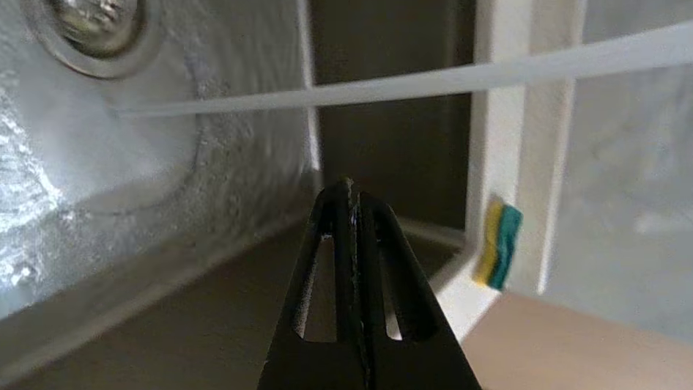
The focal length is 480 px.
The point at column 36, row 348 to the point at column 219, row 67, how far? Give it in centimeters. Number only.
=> 33.3
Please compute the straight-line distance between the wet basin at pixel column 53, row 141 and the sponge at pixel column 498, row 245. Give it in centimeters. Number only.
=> 45.9
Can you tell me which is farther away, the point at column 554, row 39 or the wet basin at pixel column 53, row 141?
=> point at column 554, row 39
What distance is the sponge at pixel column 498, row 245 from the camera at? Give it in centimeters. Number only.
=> 54.3
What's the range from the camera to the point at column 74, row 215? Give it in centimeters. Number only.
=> 41.7
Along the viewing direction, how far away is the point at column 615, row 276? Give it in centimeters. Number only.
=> 59.2
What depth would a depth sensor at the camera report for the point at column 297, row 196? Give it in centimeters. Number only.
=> 64.6
